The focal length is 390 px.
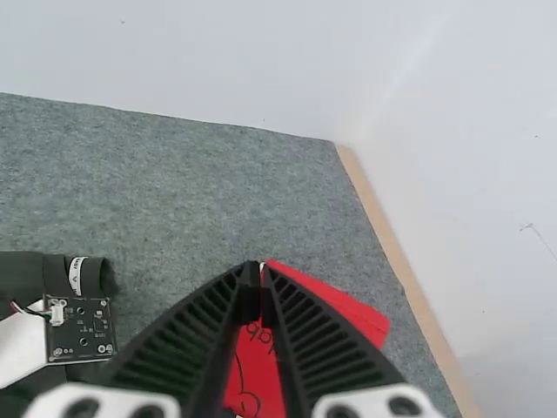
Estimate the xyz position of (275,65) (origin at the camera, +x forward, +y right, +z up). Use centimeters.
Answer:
(54.3, 0.1, 19.2)

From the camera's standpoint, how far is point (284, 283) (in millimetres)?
125

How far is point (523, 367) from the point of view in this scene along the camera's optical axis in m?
0.48

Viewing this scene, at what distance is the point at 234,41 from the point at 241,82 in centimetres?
6.4

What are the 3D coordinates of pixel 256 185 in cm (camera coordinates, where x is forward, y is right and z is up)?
(55.9, -2.7, 2.8)

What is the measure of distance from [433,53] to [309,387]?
0.57m

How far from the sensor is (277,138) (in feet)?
2.08

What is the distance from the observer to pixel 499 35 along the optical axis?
1.553 feet

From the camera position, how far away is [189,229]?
0.47 metres

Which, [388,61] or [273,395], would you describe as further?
[388,61]

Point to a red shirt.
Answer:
[357, 319]

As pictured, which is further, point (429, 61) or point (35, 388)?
point (429, 61)

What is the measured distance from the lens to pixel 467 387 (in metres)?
0.52

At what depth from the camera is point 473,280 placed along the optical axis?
528mm

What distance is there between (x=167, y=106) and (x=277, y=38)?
7.13 inches

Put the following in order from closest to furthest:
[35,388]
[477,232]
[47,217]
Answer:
[35,388], [47,217], [477,232]

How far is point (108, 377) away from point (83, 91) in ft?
1.71

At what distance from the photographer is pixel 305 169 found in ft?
2.03
